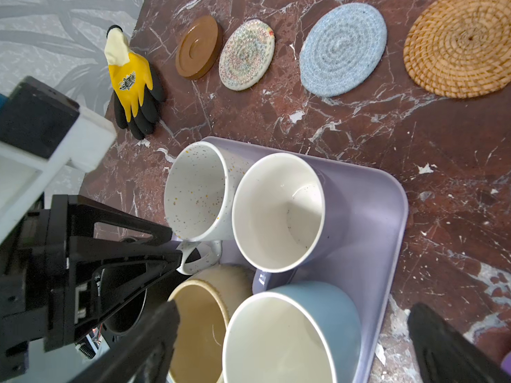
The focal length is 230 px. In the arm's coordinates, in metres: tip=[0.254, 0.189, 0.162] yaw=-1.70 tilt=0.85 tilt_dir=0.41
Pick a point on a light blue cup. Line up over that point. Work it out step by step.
Light blue cup: pixel (290, 336)
Spot straight below the gripper: (366, 271)
Error right in the image: about -0.065 m
Error up in the image: about -0.053 m
Image right, in the arm's axes = (cos(yaw), sin(yaw)) = (cos(-1.70), sin(-1.70)) = (-0.129, -0.992)
Image up, in the arm's axes = (-sin(yaw), cos(yaw)) = (0.992, -0.129)
Move = error right * image right + error up * image up = -0.065 * (-0.129, -0.992) + (-0.053) * (0.992, -0.129) = (-0.044, 0.071) m
Goal = tip + move = (0.254, 0.189) + (-0.044, 0.071) = (0.210, 0.260) m
Length of the move = sqrt((-0.044)^2 + 0.071^2) = 0.084 m
Lined up to begin with (within 0.02 m)? 0.084 >= 0.02, so no
